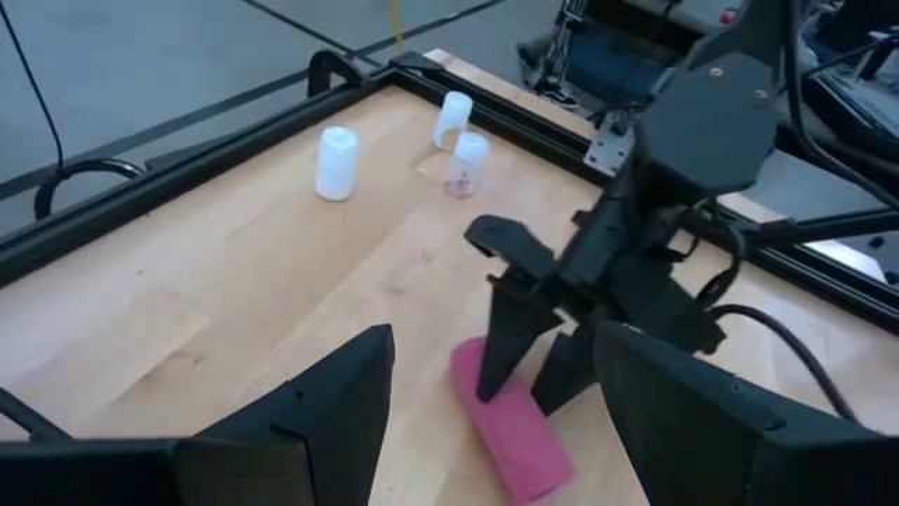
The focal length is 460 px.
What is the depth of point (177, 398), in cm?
26.6
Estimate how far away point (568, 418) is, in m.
0.331
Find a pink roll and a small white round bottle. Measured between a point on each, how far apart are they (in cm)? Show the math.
Pink roll: pixel (526, 449), depth: about 28.1 cm
Small white round bottle: pixel (457, 100), depth: about 50.7 cm
Offset across the image: about 29.6 cm
Depth offset = 50.7 - 28.1 = 22.6 cm
Total distance = sqrt(offset across the image^2 + depth offset^2) = sqrt(29.6^2 + 22.6^2) = 37.2 cm
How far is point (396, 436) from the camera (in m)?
0.287
